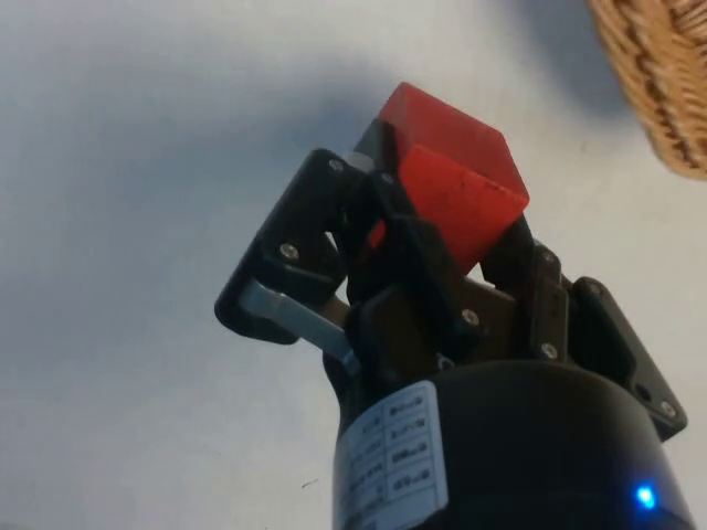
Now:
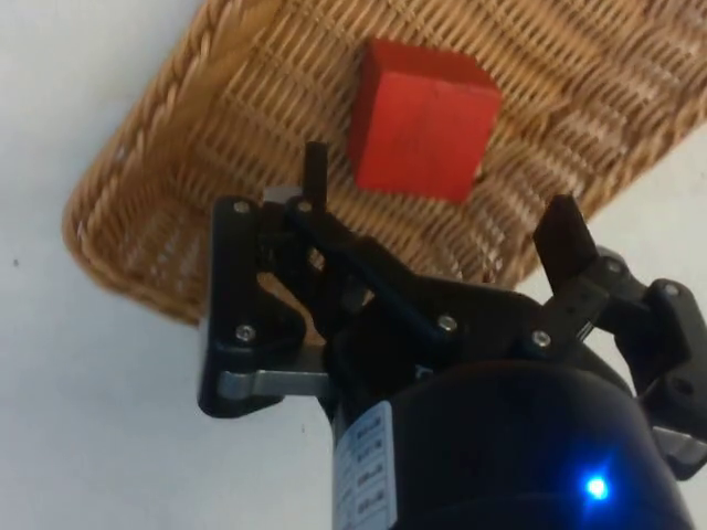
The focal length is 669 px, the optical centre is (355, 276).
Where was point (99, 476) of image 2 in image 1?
[220, 224]
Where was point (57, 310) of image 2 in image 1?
out of view
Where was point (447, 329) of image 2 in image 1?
moved
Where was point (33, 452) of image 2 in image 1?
[157, 160]
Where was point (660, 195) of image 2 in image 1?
out of view
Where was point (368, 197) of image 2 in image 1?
out of view
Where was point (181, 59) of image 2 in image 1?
out of view
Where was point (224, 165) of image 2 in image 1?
out of view
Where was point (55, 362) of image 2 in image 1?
[261, 30]
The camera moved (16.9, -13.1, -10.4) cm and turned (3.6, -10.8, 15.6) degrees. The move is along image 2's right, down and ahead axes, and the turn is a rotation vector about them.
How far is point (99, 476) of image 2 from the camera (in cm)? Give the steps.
Same point in image 1: (220, 224)
Lens distortion: small
Without the rotation = (220, 224) rotated by (-3.6, 10.8, -15.6) degrees = (343, 287)
Disparity in x = 343 - 99 = 244 px
Pixels from centre = 343 - 355 = -12 px
Depth = (focal length × move right - pixels from centre × move ahead) / disparity = (669 × 16.9 - (-12) × (-10.4)) / 244 = (11306.1 - 124.8) / 244 = 11181.3 / 244 = 45.8 cm
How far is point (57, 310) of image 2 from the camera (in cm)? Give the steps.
Same point in image 1: out of view, so can't triangulate
Estimated depth ≈ 38.2 cm
